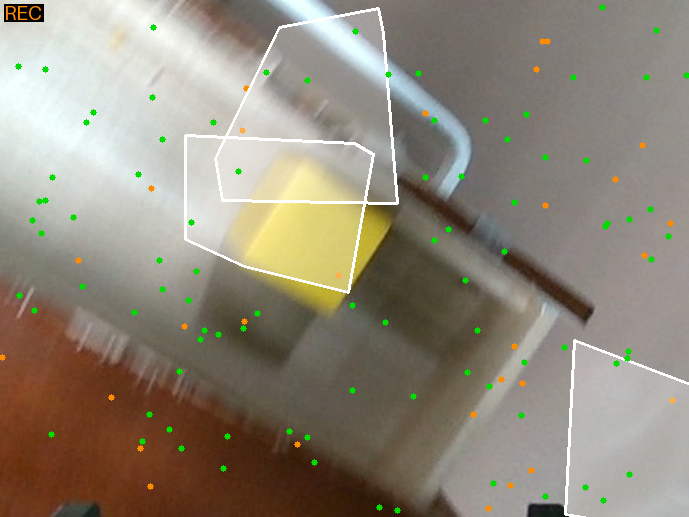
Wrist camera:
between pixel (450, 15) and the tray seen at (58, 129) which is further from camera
pixel (450, 15)
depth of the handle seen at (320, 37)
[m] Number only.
0.344
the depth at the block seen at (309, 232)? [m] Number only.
0.311
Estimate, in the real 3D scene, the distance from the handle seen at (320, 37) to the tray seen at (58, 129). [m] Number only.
0.126
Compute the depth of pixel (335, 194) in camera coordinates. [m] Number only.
0.309
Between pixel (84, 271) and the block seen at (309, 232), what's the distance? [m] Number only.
0.107
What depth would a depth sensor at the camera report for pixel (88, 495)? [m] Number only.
0.267
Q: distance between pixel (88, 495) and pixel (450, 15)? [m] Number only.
0.364
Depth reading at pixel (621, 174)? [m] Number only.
0.541
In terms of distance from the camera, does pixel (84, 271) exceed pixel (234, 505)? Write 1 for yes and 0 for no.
1
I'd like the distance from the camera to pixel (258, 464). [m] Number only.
0.283
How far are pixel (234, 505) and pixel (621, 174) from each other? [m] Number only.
0.394
